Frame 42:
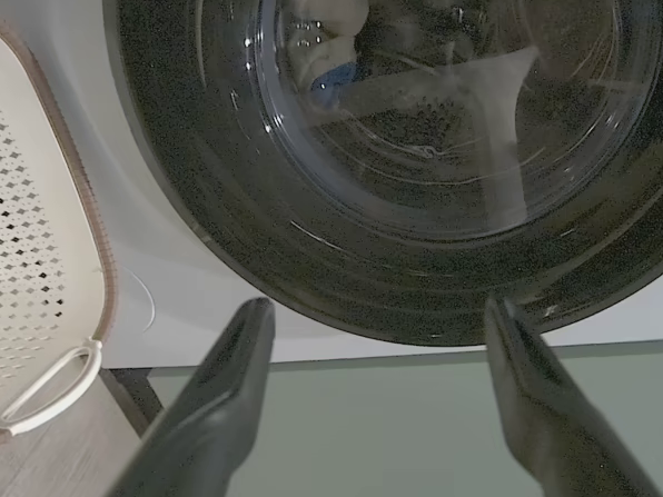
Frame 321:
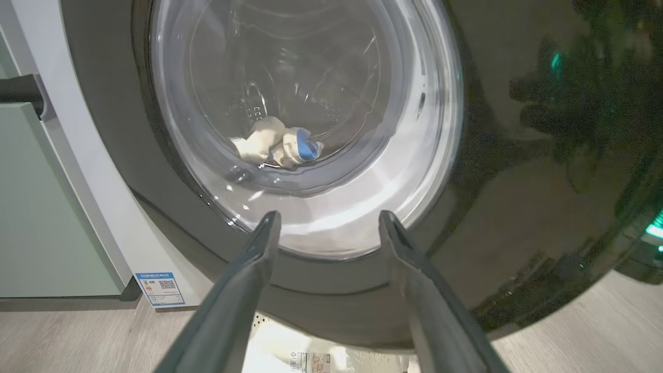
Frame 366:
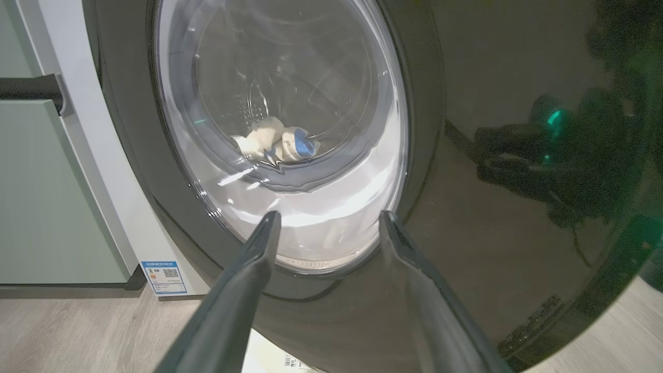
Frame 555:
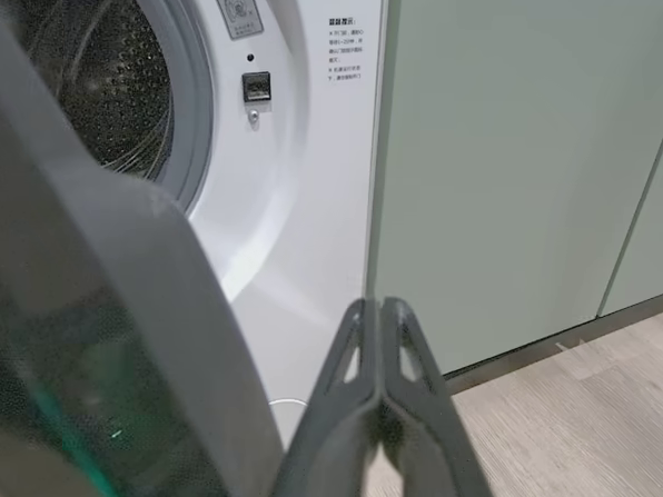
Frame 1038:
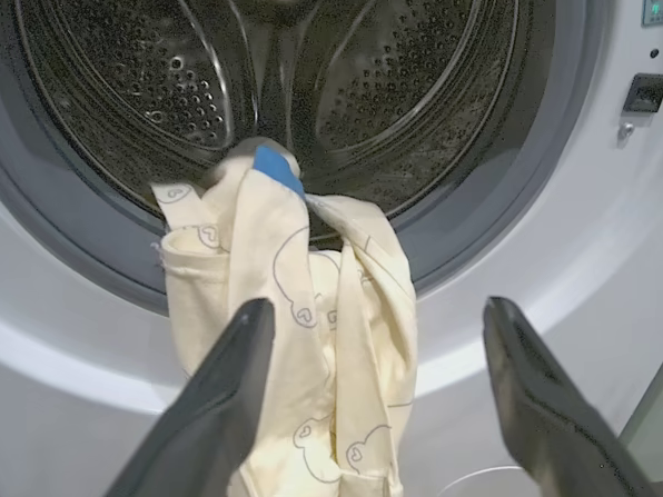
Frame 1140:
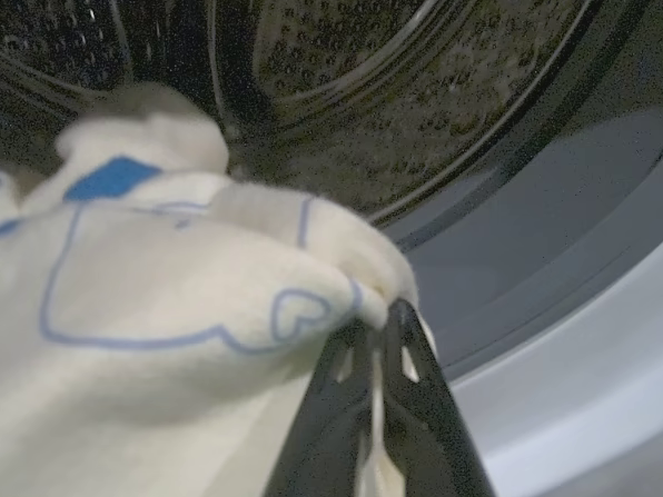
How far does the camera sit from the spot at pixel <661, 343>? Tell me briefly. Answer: The spot at pixel <661, 343> sits about 0.198 m away.
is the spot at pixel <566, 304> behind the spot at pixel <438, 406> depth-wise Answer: yes
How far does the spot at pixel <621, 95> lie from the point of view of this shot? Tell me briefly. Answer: I'd say 0.159 m.
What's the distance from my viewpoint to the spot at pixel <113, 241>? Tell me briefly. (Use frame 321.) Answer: 0.446 m, roughly.
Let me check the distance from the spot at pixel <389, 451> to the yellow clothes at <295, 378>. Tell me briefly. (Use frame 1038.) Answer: My estimate is 0.078 m.
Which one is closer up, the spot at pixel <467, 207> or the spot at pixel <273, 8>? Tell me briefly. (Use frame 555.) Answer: I'd say the spot at pixel <273, 8>.
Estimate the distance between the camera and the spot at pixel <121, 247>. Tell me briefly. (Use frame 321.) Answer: I'd estimate 0.444 m.
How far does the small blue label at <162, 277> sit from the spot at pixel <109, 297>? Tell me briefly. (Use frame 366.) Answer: ~0.218 m
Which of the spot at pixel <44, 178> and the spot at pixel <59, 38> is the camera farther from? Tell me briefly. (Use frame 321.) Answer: the spot at pixel <44, 178>
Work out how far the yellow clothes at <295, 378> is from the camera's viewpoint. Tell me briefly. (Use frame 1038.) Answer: I'd estimate 0.365 m.
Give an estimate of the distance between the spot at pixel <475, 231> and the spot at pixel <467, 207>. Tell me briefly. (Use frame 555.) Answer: roughly 0.041 m
